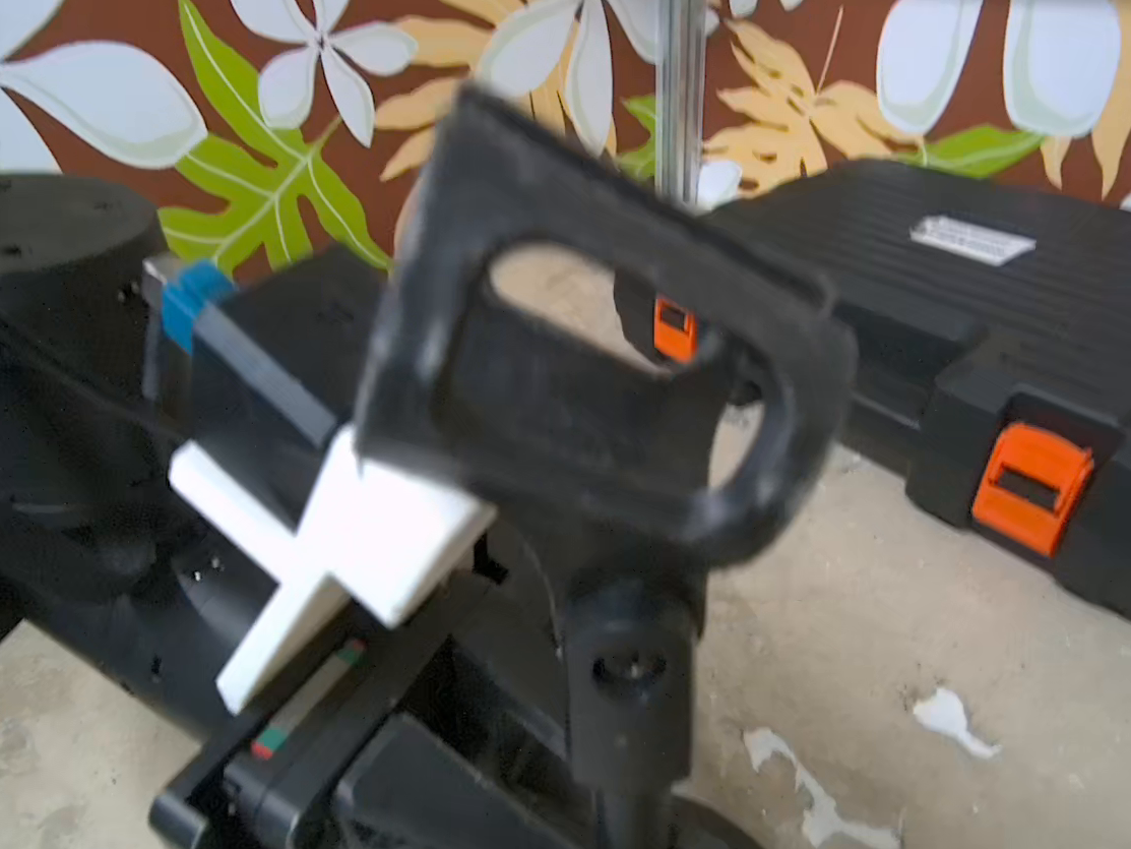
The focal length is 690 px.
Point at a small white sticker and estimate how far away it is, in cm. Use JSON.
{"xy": [970, 240], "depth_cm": 42.0}
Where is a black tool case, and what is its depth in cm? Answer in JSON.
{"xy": [1126, 380], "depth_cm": 29.1}
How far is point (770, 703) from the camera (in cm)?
28.0
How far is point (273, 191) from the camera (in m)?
0.59
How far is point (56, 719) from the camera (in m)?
0.30
